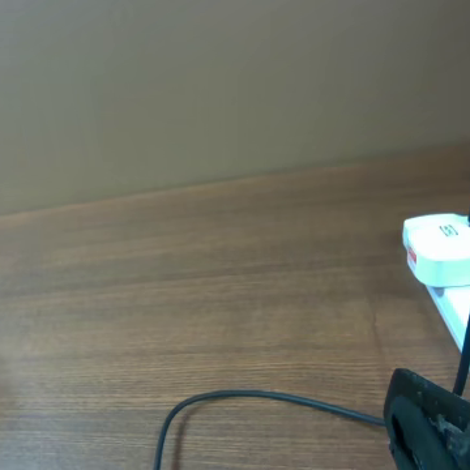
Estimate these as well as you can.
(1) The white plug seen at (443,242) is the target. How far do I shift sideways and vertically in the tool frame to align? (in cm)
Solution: right 18.2 cm / down 5.7 cm
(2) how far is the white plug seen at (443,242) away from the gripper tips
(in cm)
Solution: 27.4 cm
